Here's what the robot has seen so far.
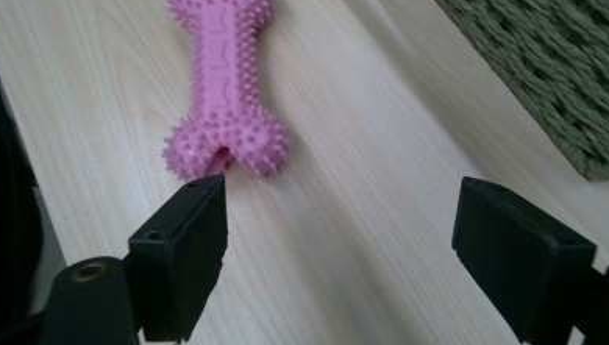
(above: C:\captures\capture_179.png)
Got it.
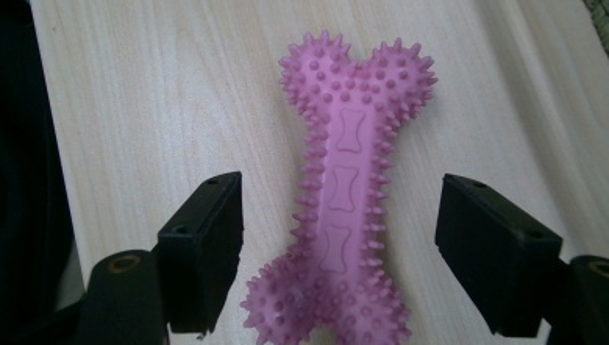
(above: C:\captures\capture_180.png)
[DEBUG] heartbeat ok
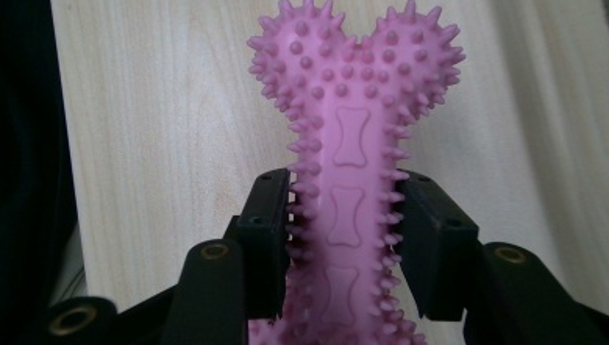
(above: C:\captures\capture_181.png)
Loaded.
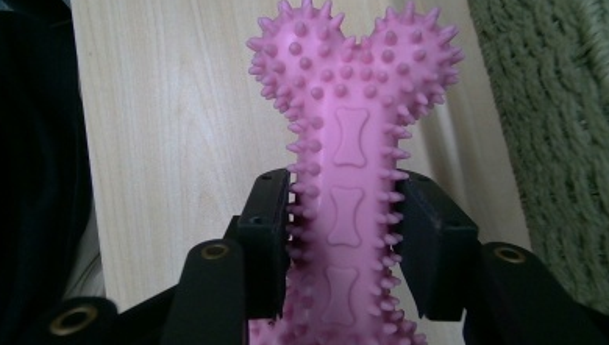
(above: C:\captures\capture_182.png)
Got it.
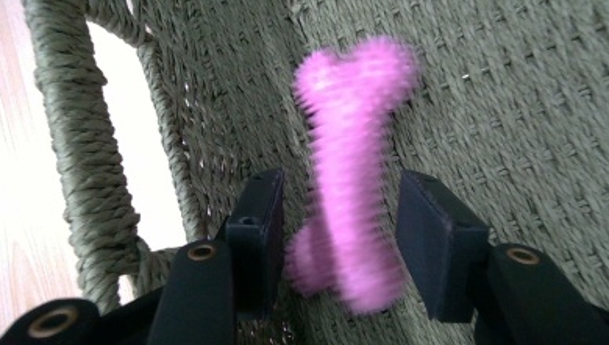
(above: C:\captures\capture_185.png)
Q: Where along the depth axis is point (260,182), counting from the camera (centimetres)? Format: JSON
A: {"value_cm": 9.2}
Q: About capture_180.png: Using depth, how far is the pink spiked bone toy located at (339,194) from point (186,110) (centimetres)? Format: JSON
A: {"value_cm": 8.3}
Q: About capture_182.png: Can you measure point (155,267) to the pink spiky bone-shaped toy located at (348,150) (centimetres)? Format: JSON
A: {"value_cm": 16.7}
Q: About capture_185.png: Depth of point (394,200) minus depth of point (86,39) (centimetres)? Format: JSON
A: {"value_cm": 7.8}
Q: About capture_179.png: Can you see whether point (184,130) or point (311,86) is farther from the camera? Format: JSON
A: {"value": "point (311,86)"}
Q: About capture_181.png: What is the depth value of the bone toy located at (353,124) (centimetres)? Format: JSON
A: {"value_cm": 7.9}
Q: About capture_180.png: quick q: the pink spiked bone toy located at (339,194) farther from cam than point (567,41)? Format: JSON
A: {"value": false}
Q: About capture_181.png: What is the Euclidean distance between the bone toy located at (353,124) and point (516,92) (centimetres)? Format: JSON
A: {"value_cm": 10.5}
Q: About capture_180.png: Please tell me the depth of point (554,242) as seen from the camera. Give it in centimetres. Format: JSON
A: {"value_cm": 6.5}
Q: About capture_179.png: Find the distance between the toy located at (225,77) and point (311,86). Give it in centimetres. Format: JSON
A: {"value_cm": 4.9}
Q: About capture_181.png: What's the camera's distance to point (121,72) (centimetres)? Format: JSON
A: {"value_cm": 16.0}
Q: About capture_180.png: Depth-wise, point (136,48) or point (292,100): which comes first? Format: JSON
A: {"value": "point (292,100)"}
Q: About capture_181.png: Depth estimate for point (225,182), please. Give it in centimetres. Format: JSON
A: {"value_cm": 15.2}
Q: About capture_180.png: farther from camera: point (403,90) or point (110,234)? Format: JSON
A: {"value": "point (110,234)"}
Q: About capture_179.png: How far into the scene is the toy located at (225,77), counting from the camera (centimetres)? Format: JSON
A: {"value_cm": 16.1}
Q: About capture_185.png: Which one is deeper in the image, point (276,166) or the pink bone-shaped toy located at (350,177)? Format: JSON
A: {"value": "point (276,166)"}
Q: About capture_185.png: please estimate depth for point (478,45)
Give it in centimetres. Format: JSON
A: {"value_cm": 17.2}
